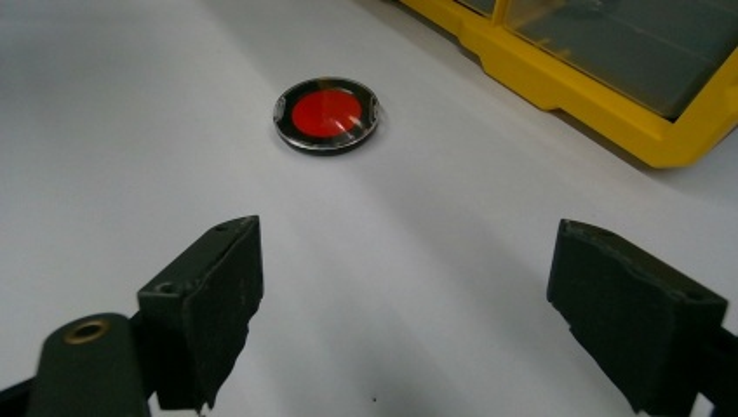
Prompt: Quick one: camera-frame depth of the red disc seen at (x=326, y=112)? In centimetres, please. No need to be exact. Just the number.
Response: 22

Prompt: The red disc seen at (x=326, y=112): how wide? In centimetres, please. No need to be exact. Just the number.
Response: 4

